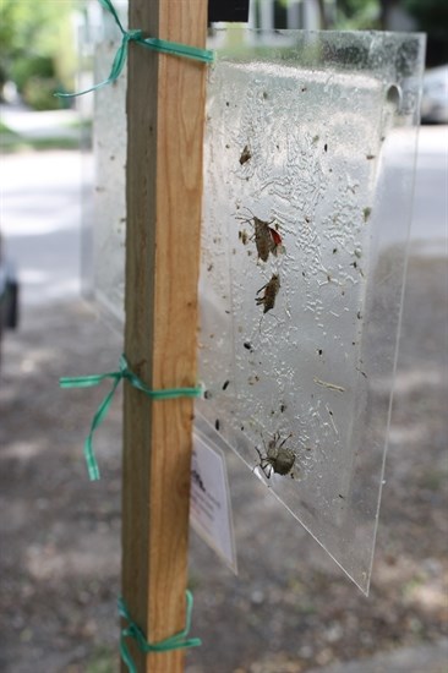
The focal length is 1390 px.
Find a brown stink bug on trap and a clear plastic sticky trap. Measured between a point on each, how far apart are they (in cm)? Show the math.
Brown stink bug on trap: pixel (265, 237), depth: about 46.5 cm
Clear plastic sticky trap: pixel (310, 266), depth: about 44.6 cm
Difference across the image: about 1.7 cm
Depth difference = 46.5 - 44.6 = 1.9 cm
Distance = sqrt(difference across the image^2 + depth difference^2) = sqrt(1.7^2 + 1.9^2) = 2.5 cm
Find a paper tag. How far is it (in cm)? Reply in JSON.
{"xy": [212, 499], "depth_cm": 53.0}
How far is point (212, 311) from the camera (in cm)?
51.4
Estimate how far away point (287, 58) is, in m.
0.45
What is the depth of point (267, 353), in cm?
47.0
